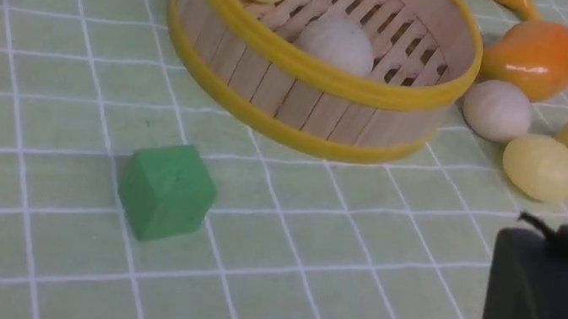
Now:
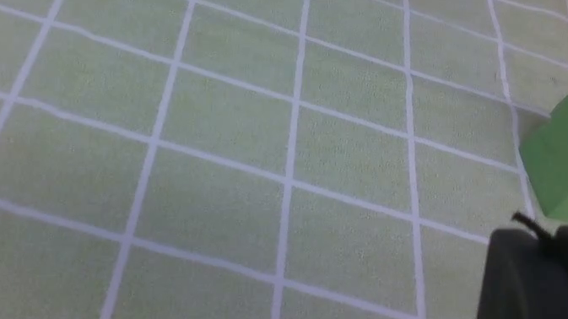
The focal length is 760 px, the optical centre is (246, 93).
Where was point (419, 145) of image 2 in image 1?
[33, 215]
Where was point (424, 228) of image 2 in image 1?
[39, 284]
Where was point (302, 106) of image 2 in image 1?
out of view
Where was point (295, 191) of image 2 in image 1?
out of view
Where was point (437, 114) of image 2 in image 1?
[48, 182]
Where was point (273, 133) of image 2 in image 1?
out of view
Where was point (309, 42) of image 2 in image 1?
out of view
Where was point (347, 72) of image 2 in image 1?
out of view
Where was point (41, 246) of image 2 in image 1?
out of view
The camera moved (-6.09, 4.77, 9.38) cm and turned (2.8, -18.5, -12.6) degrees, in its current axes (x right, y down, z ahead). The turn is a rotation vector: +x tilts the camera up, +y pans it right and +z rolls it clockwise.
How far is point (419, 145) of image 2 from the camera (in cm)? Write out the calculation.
Same point in image 1: (33, 215)
Lens distortion: small
With the camera's turn undone = (33, 215) rotated by (-2.8, 18.5, 12.6) degrees = (257, 226)
Disparity in x = 257 - 419 = -162 px
Pixels from centre = 257 - 246 = 11 px
Depth = (focal length × move right - pixels from centre × move ahead) / disparity = (760 × (-6.09) - 11 × 9.38) / (-162) = (-4628.4 - 103.18) / (-162) = -4731.58 / (-162) = 29.2 cm
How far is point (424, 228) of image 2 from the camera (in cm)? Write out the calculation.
Same point in image 1: (39, 284)
Lens distortion: small
With the camera's turn undone = (39, 284) rotated by (-2.8, 18.5, 12.6) degrees = (247, 293)
Disparity in x = 247 - 424 = -177 px
Pixels from centre = 247 - 246 = 1 px
Depth = (focal length × move right - pixels from centre × move ahead) / disparity = (760 × (-6.09) - 1 × 9.38) / (-177) = (-4628.4 - 9.38) / (-177) = -4637.78 / (-177) = 26.2 cm
